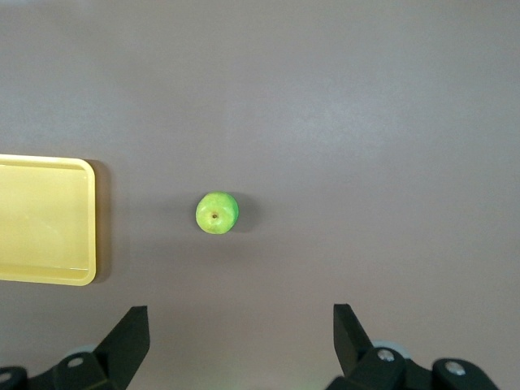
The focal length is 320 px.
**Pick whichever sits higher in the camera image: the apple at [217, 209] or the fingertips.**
the apple at [217, 209]

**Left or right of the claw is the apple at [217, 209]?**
left

